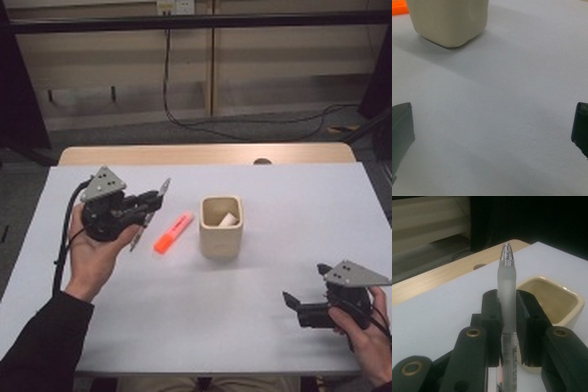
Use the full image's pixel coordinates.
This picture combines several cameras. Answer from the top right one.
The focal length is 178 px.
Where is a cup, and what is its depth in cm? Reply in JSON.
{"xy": [447, 20], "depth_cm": 19.1}
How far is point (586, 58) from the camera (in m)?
0.22
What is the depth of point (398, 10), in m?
0.28
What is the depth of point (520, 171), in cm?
12.7
